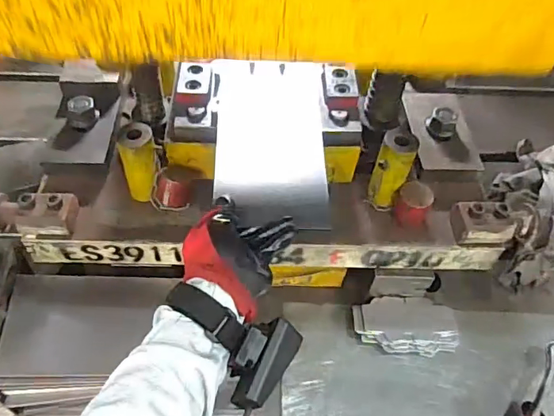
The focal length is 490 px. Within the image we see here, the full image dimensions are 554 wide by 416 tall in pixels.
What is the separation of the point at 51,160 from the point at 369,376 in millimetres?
486

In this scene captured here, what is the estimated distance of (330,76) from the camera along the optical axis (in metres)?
0.633

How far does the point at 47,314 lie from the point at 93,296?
57mm

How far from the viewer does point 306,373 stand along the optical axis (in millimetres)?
615

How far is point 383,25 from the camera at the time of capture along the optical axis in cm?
22.4

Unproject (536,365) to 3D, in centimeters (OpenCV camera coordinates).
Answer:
(33.1, 20.2, 63.6)

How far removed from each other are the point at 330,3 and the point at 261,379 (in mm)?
264

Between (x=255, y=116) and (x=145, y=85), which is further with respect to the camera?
(x=145, y=85)

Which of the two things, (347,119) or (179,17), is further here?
(347,119)

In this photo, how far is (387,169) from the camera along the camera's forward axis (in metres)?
0.568

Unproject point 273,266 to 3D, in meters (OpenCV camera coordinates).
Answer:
(-0.004, 0.073, 0.607)

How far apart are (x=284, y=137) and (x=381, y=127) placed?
6.09 inches

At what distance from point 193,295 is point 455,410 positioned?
1.327 feet

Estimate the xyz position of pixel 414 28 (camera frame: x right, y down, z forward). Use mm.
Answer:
(61, -81, 225)

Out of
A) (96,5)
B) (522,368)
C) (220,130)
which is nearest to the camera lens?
(96,5)

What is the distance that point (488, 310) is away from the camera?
0.692 meters

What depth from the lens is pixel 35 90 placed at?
0.983m

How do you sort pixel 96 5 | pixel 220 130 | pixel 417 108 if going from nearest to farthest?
pixel 96 5 < pixel 220 130 < pixel 417 108

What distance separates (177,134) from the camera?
1.888 feet

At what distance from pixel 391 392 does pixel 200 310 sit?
34.2 centimetres

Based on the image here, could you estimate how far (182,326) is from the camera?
0.364 m

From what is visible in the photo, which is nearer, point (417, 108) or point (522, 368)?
point (522, 368)

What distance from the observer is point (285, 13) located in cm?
21.8
